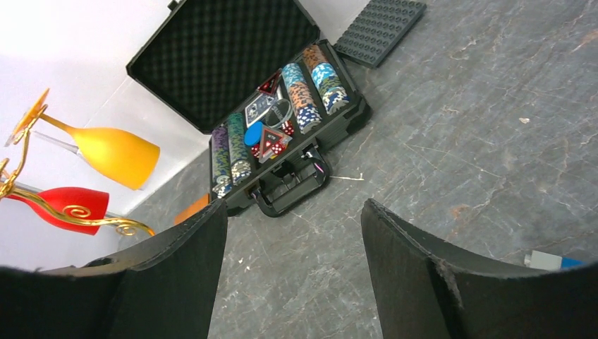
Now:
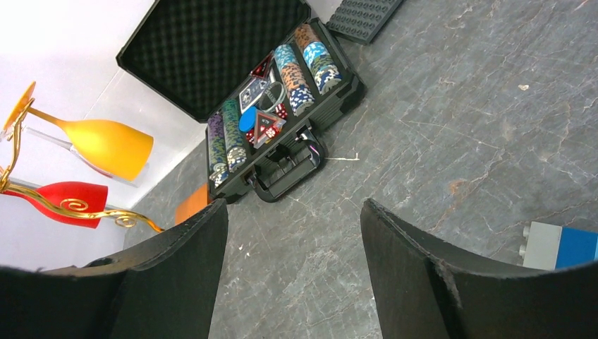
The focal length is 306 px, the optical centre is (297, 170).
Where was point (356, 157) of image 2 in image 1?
[360, 177]
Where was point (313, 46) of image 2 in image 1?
[322, 67]
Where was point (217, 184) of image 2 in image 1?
[220, 196]
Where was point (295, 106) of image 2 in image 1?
[302, 125]
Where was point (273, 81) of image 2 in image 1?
[281, 98]
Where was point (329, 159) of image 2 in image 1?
[333, 178]
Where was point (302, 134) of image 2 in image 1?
[308, 152]
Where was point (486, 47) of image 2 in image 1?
[489, 80]
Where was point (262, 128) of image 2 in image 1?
[268, 144]
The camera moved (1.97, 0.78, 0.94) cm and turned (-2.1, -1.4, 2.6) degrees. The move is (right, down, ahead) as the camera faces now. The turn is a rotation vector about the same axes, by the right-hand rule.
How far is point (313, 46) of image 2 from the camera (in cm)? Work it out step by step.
Same point in image 1: (322, 67)
Lens distortion: small
With the camera's turn undone = (322, 67) rotated by (2.1, 1.4, -2.6) degrees = (325, 53)
Parallax in x = 325 - 313 = 12 px
Pixels from centre = 325 - 297 = 28 px
Depth = (focal length * move right - pixels from centre * move ahead) / parallax = (306 * 1.97 - 28 * 0.94) / 12 = (602.82 - 26.32) / 12 = 576.5 / 12 = 48.0 cm
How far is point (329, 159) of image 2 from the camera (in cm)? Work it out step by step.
Same point in image 1: (333, 178)
Lens distortion: small
With the camera's turn undone = (333, 178) rotated by (2.1, 1.4, -2.6) degrees = (341, 165)
Parallax in x = 341 - 329 = 12 px
Pixels from centre = 341 - 297 = 44 px
Depth = (focal length * move right - pixels from centre * move ahead) / parallax = (306 * 1.97 - 44 * 0.94) / 12 = (602.82 - 41.36) / 12 = 561.46 / 12 = 46.8 cm
